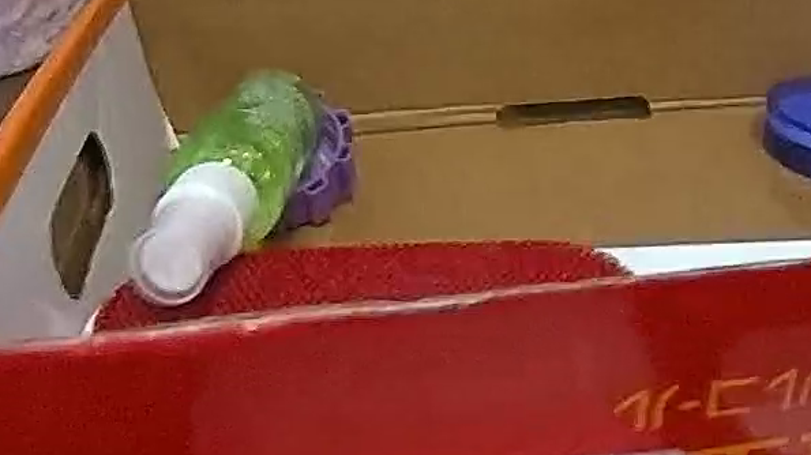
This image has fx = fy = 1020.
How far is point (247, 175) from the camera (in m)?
0.24
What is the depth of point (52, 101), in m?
0.24
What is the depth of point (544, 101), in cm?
37.3
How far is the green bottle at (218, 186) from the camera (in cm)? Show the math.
Physical size: about 3.0 cm
Opposite edges: (170, 163), (280, 216)
Apparent size = sqrt((280 - 170)^2 + (216 - 163)^2) = 122 px
Depth = focal length * physical size / apparent size = 1020 * 3.0 / 122 = 25.1 cm
